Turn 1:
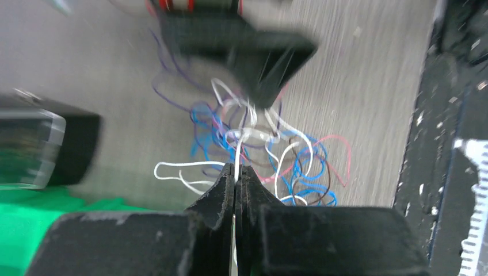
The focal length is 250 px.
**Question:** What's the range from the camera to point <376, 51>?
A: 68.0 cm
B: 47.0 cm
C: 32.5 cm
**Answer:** C

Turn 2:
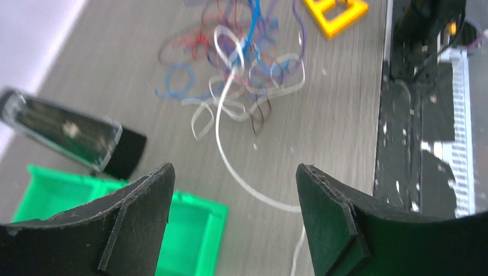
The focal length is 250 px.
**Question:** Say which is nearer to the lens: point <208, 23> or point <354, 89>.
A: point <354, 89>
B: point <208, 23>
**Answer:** A

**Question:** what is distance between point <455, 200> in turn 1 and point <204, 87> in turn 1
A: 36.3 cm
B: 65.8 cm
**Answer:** A

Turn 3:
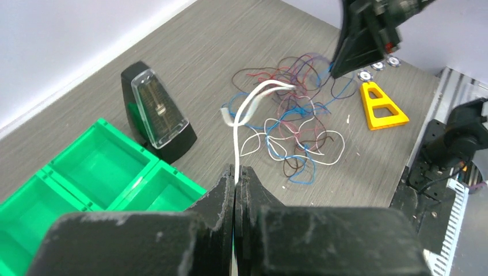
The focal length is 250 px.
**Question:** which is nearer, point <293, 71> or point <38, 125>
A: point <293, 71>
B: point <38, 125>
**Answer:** B

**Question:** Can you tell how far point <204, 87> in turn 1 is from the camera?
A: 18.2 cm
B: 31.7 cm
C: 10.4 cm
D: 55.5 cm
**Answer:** B

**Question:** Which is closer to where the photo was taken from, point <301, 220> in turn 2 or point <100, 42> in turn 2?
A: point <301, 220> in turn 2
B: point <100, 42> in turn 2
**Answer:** A

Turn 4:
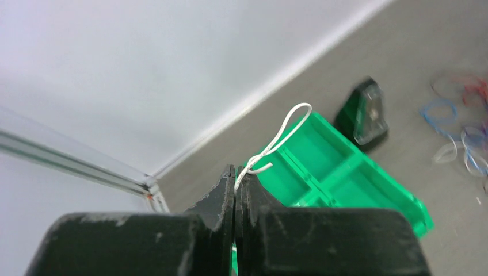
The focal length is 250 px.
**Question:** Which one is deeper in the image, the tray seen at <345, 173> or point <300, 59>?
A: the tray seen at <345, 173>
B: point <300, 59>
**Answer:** B

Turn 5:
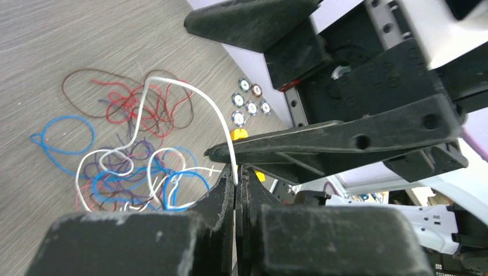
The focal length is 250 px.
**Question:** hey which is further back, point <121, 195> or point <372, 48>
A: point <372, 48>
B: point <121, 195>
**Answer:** B

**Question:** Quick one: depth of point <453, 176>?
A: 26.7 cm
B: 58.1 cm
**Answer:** A

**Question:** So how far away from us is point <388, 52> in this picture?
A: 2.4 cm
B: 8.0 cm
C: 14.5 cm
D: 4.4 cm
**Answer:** C

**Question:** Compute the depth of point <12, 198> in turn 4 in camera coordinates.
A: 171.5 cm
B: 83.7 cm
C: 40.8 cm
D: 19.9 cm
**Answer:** C

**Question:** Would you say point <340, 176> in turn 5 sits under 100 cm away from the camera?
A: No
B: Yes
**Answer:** B

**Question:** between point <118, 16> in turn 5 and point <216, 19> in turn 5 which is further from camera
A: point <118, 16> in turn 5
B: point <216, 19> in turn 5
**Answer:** A

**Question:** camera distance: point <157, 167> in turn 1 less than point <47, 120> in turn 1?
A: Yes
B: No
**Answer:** B

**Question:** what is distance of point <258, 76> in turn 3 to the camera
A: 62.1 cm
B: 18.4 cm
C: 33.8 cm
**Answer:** A

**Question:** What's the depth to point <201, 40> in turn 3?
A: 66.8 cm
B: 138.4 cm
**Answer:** A

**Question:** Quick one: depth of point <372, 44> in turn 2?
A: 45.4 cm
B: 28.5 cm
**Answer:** A

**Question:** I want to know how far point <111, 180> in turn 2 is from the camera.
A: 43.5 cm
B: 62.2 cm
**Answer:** A

